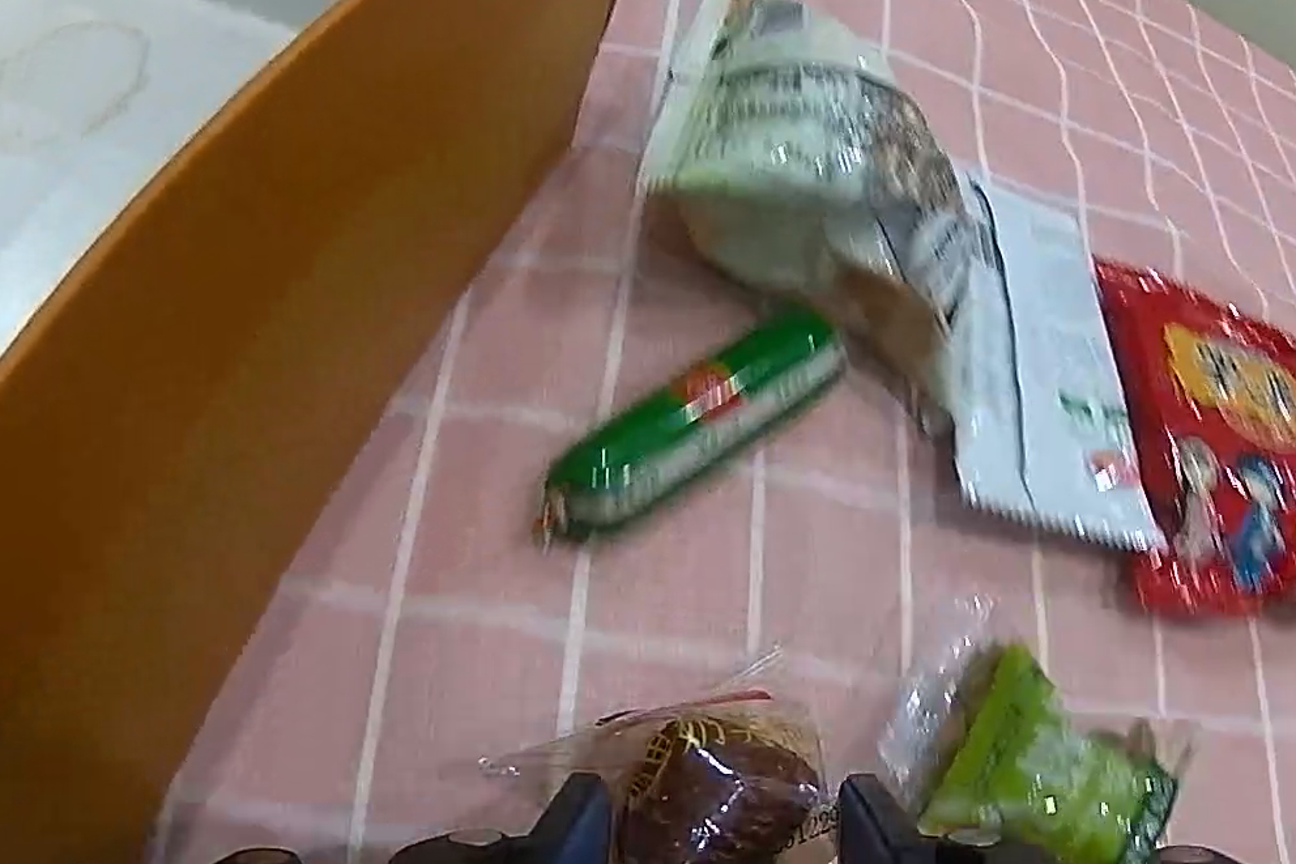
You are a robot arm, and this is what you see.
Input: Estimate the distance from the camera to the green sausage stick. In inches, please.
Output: About 8 in.
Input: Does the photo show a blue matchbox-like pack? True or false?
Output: False.
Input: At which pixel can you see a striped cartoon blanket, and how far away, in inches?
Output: I don't see the striped cartoon blanket anywhere in the frame.
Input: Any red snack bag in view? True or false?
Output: True.
